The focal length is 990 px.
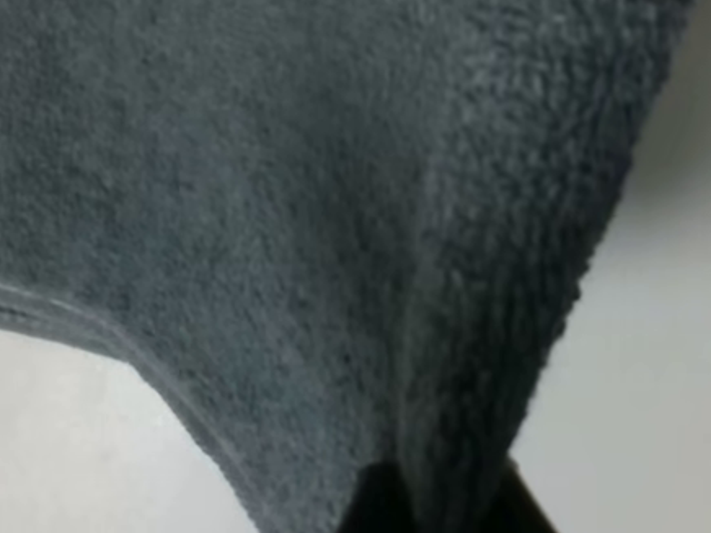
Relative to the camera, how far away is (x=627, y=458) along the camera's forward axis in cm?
25.3

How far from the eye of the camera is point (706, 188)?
242mm

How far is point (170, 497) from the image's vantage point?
269 mm

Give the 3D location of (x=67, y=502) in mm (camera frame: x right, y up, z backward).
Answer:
(-78, -64, -272)

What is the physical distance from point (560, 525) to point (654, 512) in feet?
0.081

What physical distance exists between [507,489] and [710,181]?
0.510ft

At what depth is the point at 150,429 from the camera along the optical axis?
0.266 meters

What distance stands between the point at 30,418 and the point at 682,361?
6.76 inches

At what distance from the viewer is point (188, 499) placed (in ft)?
0.881

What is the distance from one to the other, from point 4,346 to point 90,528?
0.180 ft

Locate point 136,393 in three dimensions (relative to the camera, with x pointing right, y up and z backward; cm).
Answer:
(-5.8, -3.4, -26.5)

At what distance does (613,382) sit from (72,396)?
0.142 m

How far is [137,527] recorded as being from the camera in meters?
0.271

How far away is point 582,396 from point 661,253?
0.042m

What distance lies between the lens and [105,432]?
268 millimetres

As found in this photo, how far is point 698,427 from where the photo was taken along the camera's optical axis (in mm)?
250

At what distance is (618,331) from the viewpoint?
0.249 metres

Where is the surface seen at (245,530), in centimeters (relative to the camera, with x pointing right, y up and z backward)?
(-3.0, -7.2, -26.8)
